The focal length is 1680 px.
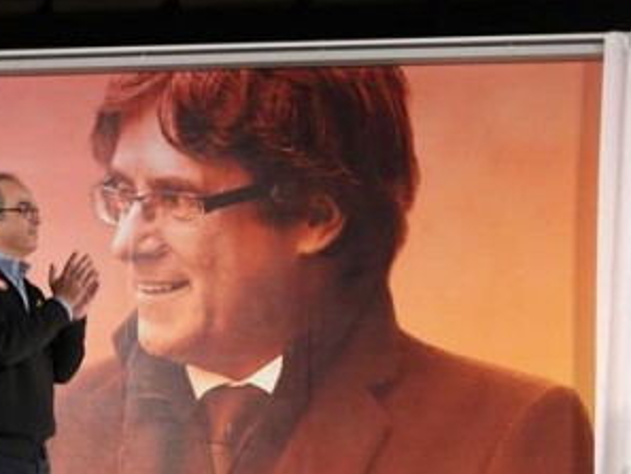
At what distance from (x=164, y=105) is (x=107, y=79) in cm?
21

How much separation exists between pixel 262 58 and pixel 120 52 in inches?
18.3

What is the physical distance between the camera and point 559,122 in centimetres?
518

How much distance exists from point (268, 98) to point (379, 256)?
0.62 metres

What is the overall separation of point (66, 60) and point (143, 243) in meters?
0.65

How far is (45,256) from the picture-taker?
5405 mm

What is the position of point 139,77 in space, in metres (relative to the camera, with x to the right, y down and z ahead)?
(-0.57, -0.51, 5.43)

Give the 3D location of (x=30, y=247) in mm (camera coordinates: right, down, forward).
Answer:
(-911, 34, 5419)

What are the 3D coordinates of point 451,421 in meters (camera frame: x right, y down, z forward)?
(0.41, 0.56, 5.12)

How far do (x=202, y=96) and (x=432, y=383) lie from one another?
117 cm

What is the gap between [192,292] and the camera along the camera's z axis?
5300 millimetres

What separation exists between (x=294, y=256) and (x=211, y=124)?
51 cm

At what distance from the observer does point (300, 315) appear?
17.2 feet

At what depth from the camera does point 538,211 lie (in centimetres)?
516

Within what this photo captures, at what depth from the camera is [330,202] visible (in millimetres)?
5264

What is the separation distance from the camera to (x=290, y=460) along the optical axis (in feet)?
17.1

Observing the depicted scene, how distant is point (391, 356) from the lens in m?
5.18

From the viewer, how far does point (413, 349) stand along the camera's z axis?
516cm
